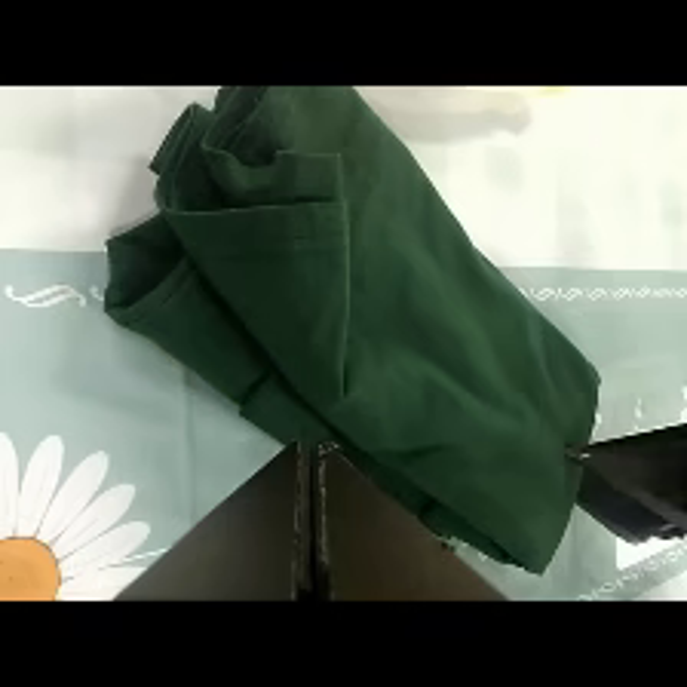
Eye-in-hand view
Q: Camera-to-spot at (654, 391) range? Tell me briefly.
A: 24.2 in.
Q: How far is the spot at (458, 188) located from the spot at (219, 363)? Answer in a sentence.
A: It comes to 8.4 in.
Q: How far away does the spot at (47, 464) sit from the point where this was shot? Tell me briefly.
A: Estimated at 11.7 in.
